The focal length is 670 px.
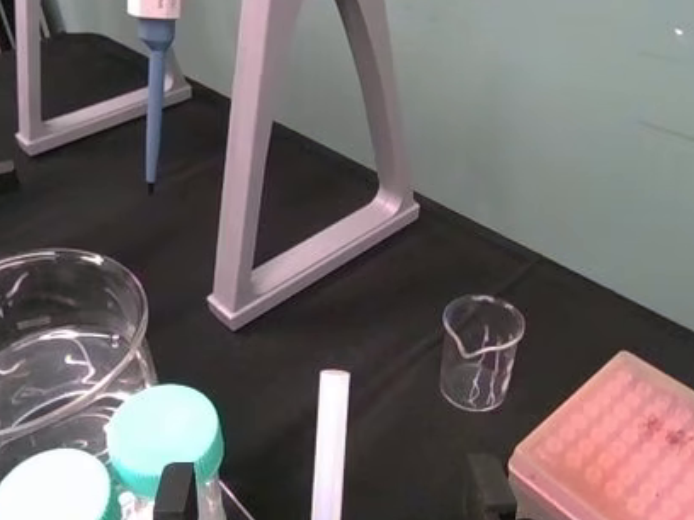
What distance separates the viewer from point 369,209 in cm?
46.4

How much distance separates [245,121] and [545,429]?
0.200 metres

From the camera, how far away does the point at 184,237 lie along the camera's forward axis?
464mm

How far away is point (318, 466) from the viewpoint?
157mm

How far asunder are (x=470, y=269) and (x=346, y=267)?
8.0 cm

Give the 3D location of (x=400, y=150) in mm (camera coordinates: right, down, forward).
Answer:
(34, -71, 436)

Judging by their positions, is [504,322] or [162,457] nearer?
[162,457]

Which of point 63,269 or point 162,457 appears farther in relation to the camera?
point 63,269

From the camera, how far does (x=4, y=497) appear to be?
178 millimetres

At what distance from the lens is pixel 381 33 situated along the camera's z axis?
36.7 centimetres

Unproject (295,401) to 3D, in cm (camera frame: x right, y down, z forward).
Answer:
(-2.8, 7.6, 35.8)

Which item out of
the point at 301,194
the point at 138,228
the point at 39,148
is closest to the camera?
the point at 138,228

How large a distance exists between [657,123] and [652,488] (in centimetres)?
45.0

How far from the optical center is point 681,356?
383mm

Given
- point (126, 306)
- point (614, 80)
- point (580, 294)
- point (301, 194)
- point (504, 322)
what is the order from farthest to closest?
point (614, 80), point (301, 194), point (580, 294), point (504, 322), point (126, 306)

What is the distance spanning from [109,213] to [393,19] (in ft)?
1.477

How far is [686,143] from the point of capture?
2.029 ft

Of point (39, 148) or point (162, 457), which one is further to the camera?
point (39, 148)

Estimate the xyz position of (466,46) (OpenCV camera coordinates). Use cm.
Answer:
(12.9, -23.1, 73.2)

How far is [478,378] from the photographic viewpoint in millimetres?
337

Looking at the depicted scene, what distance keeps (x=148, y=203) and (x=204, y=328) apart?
146 millimetres

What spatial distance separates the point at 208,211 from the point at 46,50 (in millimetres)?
384

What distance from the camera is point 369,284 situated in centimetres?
42.9
